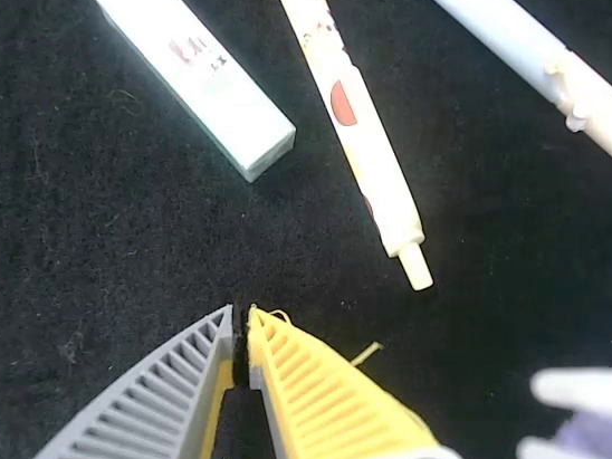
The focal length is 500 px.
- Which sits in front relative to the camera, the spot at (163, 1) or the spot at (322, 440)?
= spot at (322, 440)
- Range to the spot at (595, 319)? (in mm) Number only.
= 145
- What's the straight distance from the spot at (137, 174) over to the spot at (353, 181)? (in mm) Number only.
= 71
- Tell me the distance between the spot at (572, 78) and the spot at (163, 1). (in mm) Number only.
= 129
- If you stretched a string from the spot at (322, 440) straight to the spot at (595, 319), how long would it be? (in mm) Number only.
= 97
